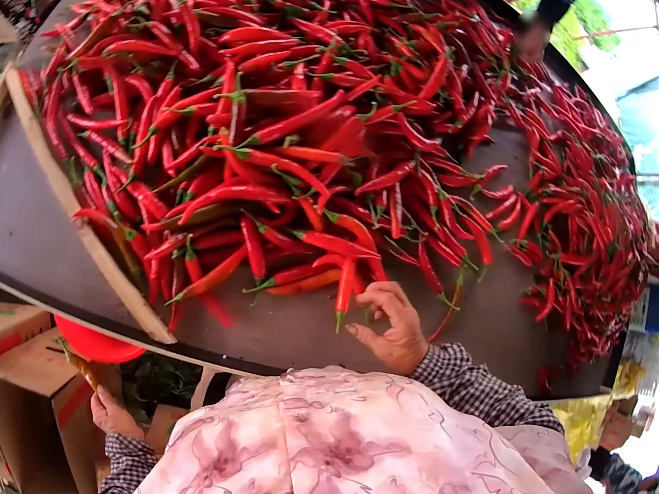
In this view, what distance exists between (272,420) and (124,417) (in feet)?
1.073

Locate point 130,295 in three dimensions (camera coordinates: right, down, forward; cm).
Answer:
(-28.2, 6.9, 38.1)

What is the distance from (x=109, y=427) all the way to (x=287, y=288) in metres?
0.361

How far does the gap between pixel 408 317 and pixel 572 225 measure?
27.66 inches

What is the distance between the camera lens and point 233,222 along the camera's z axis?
0.429 meters

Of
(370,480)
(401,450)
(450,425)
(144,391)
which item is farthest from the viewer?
(144,391)

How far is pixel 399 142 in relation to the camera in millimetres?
524

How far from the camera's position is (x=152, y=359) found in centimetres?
94.8

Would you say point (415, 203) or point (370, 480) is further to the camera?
point (415, 203)

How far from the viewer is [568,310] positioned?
678mm

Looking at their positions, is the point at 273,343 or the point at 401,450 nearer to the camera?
the point at 401,450

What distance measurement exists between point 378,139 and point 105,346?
3.024 feet

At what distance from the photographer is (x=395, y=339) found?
1.210 ft

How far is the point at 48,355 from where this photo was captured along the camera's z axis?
592 millimetres

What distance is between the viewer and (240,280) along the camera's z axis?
1.442 ft

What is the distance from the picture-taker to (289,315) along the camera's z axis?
0.478 meters

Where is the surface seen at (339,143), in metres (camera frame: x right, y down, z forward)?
(0.017, -0.147, 0.432)

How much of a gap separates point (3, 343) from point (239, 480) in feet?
3.150

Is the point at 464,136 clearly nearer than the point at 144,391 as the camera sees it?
Yes

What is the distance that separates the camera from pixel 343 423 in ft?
0.693

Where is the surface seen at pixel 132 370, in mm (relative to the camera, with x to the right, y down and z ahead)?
(-714, 459, 932)

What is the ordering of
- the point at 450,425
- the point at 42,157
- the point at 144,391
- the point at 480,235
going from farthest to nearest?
the point at 144,391
the point at 480,235
the point at 42,157
the point at 450,425

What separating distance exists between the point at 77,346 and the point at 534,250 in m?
1.273
